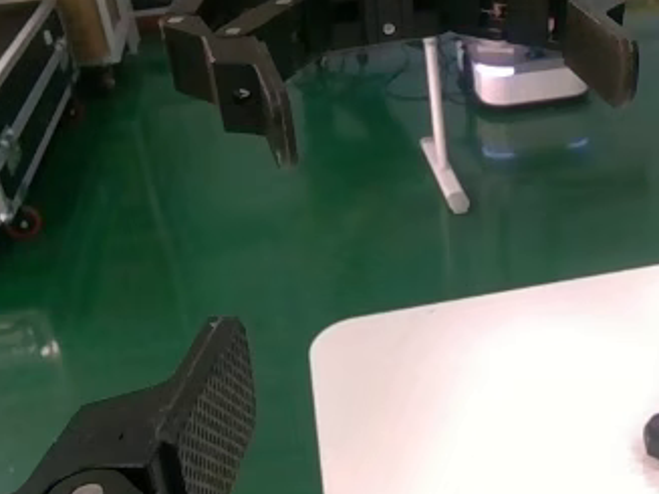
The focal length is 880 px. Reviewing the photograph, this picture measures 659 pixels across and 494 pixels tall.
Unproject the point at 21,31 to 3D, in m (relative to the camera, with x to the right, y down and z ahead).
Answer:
(-1.005, -0.713, 3.157)

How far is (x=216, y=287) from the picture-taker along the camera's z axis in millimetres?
2539

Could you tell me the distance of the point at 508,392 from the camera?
81.9cm

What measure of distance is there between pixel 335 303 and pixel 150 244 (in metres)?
0.708

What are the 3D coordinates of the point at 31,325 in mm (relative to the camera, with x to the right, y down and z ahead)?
(-782, 214, 2494)

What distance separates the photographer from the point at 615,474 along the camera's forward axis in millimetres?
707

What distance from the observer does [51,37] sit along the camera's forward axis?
11.414 ft

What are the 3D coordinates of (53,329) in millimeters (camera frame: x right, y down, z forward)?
(-715, 222, 2454)

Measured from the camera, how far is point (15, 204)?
106.96 inches

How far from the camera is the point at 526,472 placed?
2.383 feet

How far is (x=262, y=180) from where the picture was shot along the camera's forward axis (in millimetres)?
3104

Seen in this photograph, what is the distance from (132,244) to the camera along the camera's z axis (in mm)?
2817

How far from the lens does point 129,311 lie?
2.486 metres

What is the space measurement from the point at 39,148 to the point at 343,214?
3.436 ft

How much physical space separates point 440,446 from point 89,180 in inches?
105.65

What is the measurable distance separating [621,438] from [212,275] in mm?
1949
